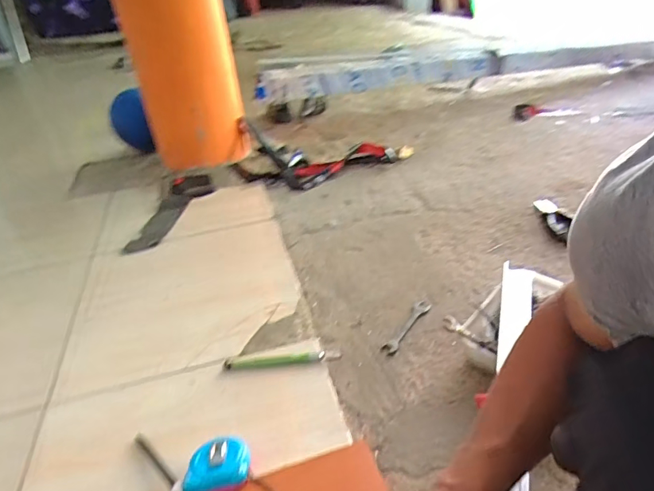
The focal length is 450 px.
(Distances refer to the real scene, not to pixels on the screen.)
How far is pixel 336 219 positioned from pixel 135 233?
476 millimetres

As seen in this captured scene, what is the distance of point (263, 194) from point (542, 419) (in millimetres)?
919

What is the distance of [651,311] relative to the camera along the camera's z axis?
190 millimetres

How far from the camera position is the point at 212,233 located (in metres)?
1.00

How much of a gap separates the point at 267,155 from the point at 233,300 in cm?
67.4

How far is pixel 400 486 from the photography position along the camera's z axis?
522 millimetres

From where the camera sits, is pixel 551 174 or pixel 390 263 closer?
pixel 390 263

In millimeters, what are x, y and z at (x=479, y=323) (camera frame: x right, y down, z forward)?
(229, 117, 676)

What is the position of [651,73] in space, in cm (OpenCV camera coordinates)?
(131.5, -69.9, 182.7)

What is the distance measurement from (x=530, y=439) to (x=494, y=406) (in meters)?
0.04

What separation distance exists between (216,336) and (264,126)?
1308 mm

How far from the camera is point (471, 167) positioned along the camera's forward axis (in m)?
1.28

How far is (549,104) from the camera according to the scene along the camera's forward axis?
1.72m

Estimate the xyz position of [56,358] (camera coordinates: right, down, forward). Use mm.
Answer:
(-429, 180, 715)

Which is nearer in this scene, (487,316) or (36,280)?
(487,316)

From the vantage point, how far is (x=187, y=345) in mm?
720

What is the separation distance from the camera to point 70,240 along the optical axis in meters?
1.02

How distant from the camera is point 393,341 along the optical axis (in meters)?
0.72

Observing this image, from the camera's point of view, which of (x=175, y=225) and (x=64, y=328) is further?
(x=175, y=225)

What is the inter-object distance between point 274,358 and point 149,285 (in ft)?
1.15

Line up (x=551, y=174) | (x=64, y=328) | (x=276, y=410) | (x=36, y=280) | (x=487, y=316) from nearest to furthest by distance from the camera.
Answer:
(x=276, y=410), (x=487, y=316), (x=64, y=328), (x=36, y=280), (x=551, y=174)

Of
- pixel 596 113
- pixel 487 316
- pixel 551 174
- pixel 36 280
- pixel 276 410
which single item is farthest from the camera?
pixel 596 113

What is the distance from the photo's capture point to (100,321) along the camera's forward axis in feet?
2.57
